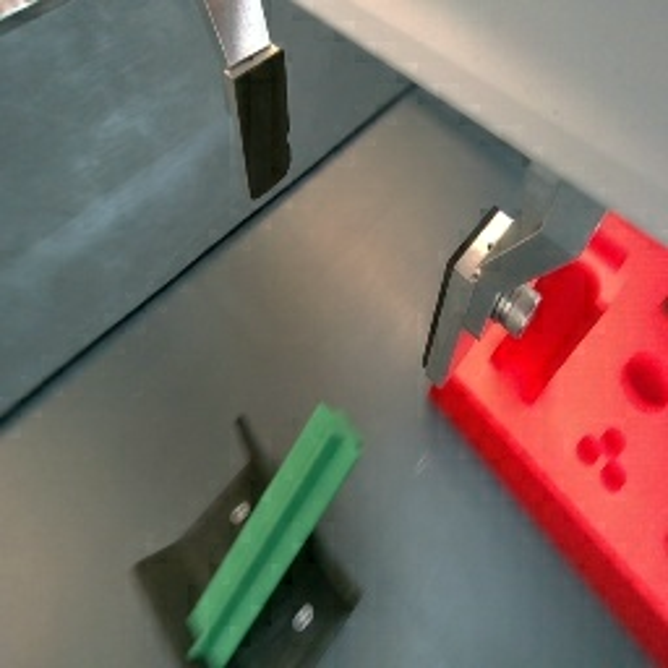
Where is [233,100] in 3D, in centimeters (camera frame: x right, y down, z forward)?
(-3.1, -5.7, 13.3)

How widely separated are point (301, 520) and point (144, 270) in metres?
0.260

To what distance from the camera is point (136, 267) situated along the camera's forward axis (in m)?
0.396

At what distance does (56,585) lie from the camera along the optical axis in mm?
309

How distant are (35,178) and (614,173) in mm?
428

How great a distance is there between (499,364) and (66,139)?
40.6cm

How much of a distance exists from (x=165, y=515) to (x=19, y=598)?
0.111m

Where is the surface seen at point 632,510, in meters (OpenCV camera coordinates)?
(0.217, 0.094, 0.286)

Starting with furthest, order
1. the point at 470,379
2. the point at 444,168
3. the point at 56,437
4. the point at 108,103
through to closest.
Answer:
the point at 444,168 > the point at 108,103 > the point at 56,437 > the point at 470,379

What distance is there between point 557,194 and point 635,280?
36.1 centimetres

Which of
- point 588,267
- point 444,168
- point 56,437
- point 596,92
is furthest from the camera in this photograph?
point 444,168

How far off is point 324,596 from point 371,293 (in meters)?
0.217

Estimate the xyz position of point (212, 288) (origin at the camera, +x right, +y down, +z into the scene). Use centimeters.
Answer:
(-11.7, -3.5, 41.7)

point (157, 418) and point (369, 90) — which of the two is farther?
point (369, 90)

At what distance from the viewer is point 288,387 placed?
0.376m

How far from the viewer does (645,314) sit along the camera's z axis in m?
0.350

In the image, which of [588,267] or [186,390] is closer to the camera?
[588,267]

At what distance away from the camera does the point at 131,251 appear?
394 millimetres

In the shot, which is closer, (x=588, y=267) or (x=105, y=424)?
(x=588, y=267)

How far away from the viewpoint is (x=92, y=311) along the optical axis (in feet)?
1.249

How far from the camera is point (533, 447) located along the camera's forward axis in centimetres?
30.3

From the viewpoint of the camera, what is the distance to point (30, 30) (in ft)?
1.147

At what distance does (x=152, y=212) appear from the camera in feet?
1.313
